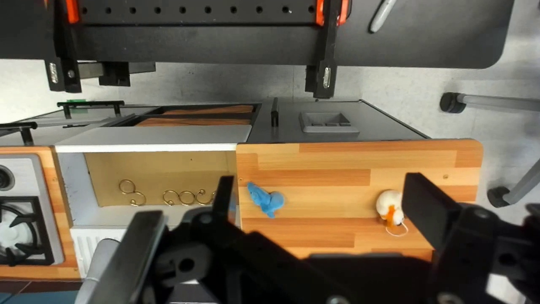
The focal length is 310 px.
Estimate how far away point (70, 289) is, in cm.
59.1
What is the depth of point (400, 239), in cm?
55.5
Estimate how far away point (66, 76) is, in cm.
33.3
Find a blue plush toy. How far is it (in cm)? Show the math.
Location: (271, 202)
Edges: (247, 185), (278, 208)
Size in pixels = sqrt((278 - 247)**2 + (208 - 185)**2) = 39 px
Physical size ~ 6.5 cm
Depth = focal length * physical size / size in pixels = 310 * 6.5 / 39 = 51.7 cm
